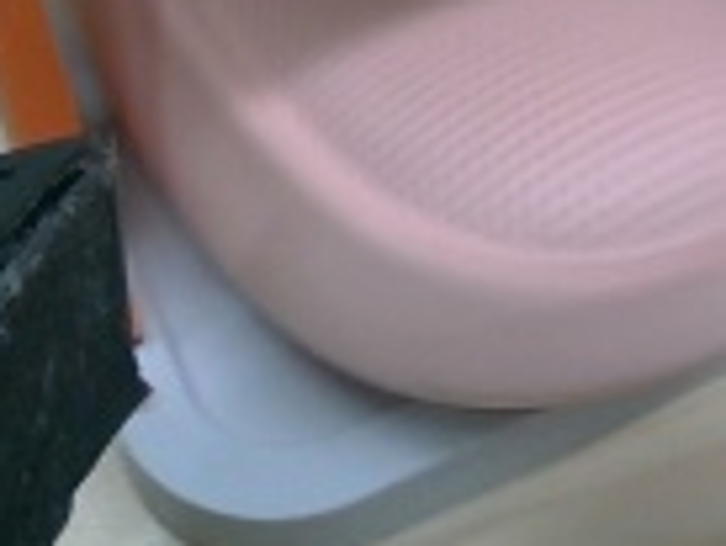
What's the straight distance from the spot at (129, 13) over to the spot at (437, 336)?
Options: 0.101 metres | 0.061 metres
0.061 metres
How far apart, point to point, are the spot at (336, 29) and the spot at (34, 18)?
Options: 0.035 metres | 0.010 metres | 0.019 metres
0.035 metres
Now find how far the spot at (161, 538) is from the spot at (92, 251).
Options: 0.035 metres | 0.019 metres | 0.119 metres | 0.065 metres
0.065 metres
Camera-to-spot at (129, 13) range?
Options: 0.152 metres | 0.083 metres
0.152 metres
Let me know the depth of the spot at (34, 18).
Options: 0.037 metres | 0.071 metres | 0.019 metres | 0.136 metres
0.136 metres
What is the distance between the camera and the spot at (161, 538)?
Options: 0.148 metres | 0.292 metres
0.148 metres
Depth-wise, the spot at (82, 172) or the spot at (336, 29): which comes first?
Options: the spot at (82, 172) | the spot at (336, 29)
the spot at (82, 172)
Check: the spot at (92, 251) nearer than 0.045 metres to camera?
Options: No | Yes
No
